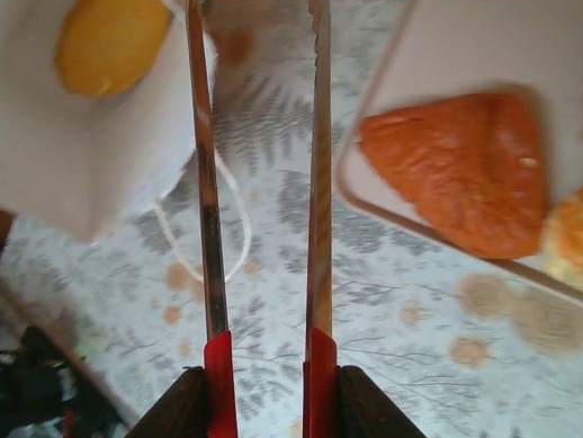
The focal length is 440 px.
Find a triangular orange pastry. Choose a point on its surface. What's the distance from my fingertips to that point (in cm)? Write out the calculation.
Where the fingertips would meet: pixel (271, 388), depth ≈ 9.6 cm
Triangular orange pastry: pixel (462, 158), depth ≈ 26.6 cm
Ahead = object depth − fingertip depth = 26.6 − 9.6 = 17.0 cm
Right of the fingertips ≈ 11.9 cm
Down from the fingertips ≈ -8.3 cm
Straight-line distance = √(ahead² + right² + down²) = √(17.0² + 11.9² + (-8.3)²) = 22.3 cm
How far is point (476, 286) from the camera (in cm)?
29.4
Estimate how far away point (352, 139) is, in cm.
35.5
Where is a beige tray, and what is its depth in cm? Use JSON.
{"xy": [480, 28], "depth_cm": 31.3}
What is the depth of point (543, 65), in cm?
28.8
